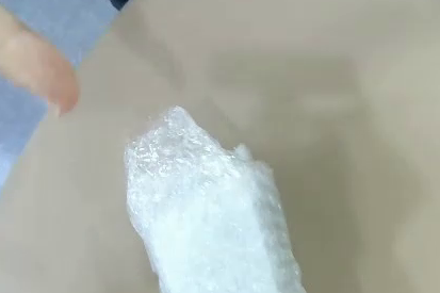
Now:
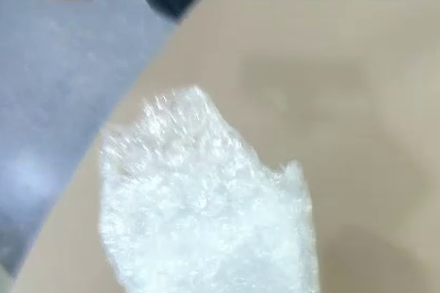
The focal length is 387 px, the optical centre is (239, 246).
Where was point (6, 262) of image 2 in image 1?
out of view
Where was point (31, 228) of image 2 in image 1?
out of view
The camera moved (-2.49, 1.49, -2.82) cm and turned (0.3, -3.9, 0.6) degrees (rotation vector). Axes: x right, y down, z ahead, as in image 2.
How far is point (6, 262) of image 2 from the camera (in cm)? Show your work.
Match in image 1: out of view, so can't triangulate
Estimated depth: about 158.8 cm
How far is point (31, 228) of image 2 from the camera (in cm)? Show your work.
Match in image 1: out of view, so can't triangulate
Estimated depth: about 148.3 cm
